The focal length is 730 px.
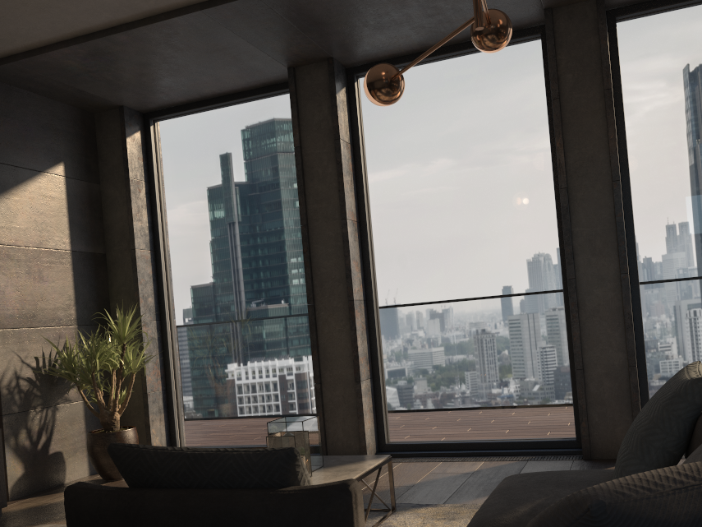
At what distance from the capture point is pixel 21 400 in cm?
521

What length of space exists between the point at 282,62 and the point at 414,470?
3116 millimetres

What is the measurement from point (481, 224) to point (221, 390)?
8.45ft

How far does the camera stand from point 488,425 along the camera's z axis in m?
5.23

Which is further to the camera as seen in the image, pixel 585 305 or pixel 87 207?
pixel 87 207

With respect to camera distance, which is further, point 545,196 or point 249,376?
point 249,376

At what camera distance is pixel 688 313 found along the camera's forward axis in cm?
478

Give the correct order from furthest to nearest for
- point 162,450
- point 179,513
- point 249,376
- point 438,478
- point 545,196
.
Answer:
point 249,376
point 545,196
point 438,478
point 162,450
point 179,513

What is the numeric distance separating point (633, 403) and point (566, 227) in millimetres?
1221

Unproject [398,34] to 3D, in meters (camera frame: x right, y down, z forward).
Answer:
(0.33, -1.59, 5.17)

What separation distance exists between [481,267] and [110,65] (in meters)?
3.03

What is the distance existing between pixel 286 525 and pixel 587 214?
12.5 ft

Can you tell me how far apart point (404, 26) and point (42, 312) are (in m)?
3.37

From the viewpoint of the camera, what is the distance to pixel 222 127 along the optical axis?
618 cm

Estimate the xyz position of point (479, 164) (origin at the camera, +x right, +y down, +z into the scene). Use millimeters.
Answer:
(943, -716, 5351)

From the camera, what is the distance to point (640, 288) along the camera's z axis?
4.89m

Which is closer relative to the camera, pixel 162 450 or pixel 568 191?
pixel 162 450

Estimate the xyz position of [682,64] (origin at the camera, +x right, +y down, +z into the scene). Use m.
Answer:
(2.20, -1.31, 4.88)

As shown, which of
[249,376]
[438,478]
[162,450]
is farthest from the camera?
[249,376]

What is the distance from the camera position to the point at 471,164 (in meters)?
5.38

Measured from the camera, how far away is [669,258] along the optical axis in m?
4.84

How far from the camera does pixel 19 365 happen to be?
5.24 m

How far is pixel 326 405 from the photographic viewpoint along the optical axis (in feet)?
17.8
